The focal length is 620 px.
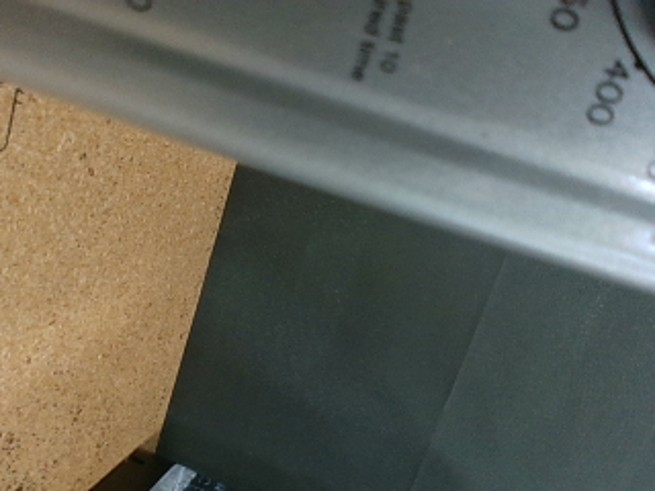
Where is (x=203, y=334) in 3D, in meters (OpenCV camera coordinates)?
(-0.100, 0.068, 0.469)

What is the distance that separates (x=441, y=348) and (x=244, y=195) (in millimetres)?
172

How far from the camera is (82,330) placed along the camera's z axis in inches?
12.43

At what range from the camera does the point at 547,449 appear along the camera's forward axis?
41.8cm

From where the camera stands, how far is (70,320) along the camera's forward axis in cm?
30.1

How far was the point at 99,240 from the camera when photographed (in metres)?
0.301

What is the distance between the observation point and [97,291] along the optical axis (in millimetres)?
316

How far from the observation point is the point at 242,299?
456 mm

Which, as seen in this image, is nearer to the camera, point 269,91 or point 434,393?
point 269,91

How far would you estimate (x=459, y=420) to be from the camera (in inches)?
16.93

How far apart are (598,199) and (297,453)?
43.9cm

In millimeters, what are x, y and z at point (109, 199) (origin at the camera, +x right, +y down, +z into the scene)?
(-107, -20, 296)

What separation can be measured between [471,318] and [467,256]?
0.041m

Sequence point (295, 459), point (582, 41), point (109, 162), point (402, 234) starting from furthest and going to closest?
point (295, 459) → point (402, 234) → point (109, 162) → point (582, 41)

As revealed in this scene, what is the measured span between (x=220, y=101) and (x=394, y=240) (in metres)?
0.357

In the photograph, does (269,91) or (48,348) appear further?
(48,348)

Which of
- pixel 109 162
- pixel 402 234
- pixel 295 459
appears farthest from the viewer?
pixel 295 459

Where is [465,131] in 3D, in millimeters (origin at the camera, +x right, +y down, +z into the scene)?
(13, -11, 63)

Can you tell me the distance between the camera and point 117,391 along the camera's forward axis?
0.384 meters

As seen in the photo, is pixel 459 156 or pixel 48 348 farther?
pixel 48 348

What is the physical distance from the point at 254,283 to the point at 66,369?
0.523 feet

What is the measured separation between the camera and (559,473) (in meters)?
0.419
